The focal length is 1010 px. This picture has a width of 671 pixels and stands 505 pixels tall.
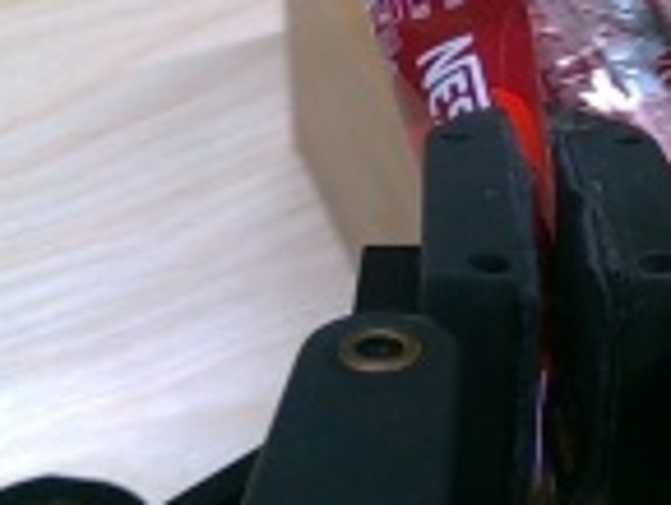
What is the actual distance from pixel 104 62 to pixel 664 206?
230 millimetres

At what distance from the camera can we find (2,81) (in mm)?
287

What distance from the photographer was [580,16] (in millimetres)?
197

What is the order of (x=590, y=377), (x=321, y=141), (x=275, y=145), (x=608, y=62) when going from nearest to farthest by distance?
(x=590, y=377) < (x=608, y=62) < (x=321, y=141) < (x=275, y=145)

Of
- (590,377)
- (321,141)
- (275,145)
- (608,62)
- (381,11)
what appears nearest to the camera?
(590,377)

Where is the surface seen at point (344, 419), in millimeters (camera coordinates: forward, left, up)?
(66, -1, -11)

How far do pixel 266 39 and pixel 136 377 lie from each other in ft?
0.360

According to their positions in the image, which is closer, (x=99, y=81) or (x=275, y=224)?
(x=275, y=224)

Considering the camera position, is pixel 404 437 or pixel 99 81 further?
pixel 99 81

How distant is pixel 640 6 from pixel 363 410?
16.1 cm

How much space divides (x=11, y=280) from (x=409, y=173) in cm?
11.4

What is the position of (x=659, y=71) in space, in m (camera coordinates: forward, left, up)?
(0.192, -0.065, 0.036)

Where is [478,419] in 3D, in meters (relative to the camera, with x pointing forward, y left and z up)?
(0.081, -0.012, -0.013)

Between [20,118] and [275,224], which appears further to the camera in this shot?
[20,118]

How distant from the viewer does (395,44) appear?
140 millimetres

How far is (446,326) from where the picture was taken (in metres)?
0.079

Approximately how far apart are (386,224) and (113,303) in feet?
0.247

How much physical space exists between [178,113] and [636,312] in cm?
21.8

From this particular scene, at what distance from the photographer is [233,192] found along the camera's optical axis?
265mm

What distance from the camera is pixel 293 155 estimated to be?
0.889 ft

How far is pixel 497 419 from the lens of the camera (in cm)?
8.1

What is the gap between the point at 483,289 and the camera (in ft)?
0.257

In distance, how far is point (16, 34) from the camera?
297mm
